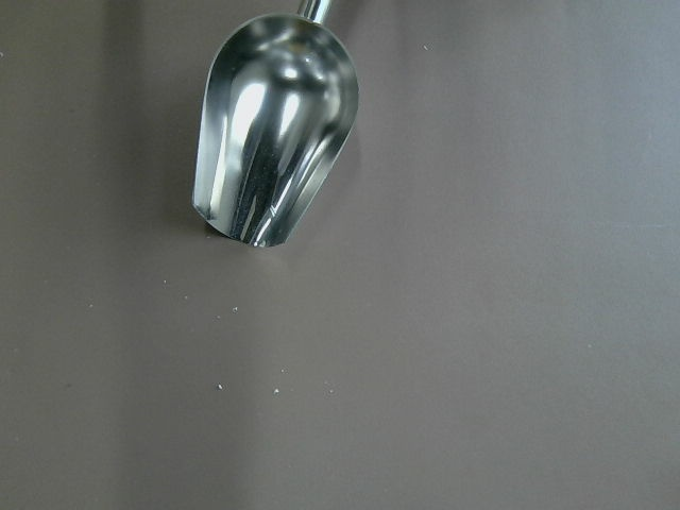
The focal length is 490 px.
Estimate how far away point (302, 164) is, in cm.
32.3
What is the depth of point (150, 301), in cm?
34.4
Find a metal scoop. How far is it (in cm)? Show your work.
Pixel: (274, 138)
Opposite edges: (202, 113), (350, 130)
Size in the image = √((350 - 202)² + (130 - 113)²) = 149 px
Physical size ≈ 9.5 cm
Distance from the camera = focal length · physical size / size in the image = 490 · 9.5 / 149 = 31.2 cm
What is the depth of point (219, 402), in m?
0.34
